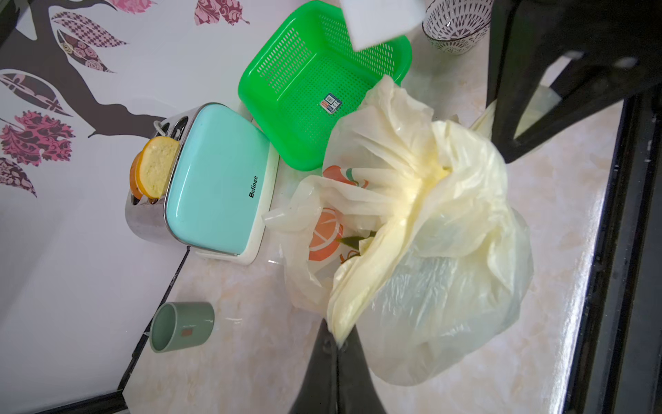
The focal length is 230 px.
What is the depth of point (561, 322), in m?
0.25
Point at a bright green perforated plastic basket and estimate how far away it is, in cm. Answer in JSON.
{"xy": [307, 65], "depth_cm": 60.3}
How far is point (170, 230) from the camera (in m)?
0.35
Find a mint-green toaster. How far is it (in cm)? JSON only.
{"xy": [214, 203], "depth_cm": 39.8}
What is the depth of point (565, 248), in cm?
27.1
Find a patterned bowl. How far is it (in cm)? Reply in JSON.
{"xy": [456, 23], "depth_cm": 41.7}
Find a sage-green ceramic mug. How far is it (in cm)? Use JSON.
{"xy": [182, 321], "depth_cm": 42.7}
